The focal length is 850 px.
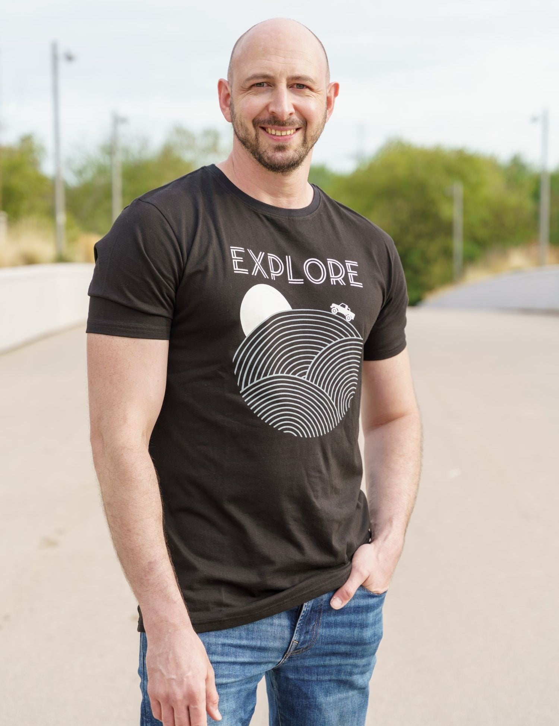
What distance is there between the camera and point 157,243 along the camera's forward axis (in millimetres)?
1684

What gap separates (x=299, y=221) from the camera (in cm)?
193

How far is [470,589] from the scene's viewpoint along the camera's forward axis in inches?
165

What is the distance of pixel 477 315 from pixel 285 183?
21.5m

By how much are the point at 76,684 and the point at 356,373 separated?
2.06 meters

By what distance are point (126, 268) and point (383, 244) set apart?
0.71m

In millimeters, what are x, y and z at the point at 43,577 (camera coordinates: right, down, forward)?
(-1181, 1076, 4262)

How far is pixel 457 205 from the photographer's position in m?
50.6

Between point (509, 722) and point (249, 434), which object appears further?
point (509, 722)

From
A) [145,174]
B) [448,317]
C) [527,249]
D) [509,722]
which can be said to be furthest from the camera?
[145,174]

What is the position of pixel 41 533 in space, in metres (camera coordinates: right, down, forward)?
(-1.36, 0.97, 4.85)

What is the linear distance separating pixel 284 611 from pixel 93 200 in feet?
186

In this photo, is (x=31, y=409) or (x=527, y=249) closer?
(x=31, y=409)

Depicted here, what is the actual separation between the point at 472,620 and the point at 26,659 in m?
1.96

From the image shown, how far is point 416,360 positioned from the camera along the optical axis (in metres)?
11.9

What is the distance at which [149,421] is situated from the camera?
5.67 feet

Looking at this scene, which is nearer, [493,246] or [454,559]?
[454,559]

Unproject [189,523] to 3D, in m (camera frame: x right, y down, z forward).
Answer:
(-0.19, 0.34, 1.81)

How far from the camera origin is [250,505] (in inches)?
72.1

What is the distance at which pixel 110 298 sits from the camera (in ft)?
5.45

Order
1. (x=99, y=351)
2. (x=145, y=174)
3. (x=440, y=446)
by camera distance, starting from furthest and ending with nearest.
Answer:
1. (x=145, y=174)
2. (x=440, y=446)
3. (x=99, y=351)

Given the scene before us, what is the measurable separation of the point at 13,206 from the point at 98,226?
25.7 m

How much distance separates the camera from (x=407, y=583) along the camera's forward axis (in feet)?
14.0
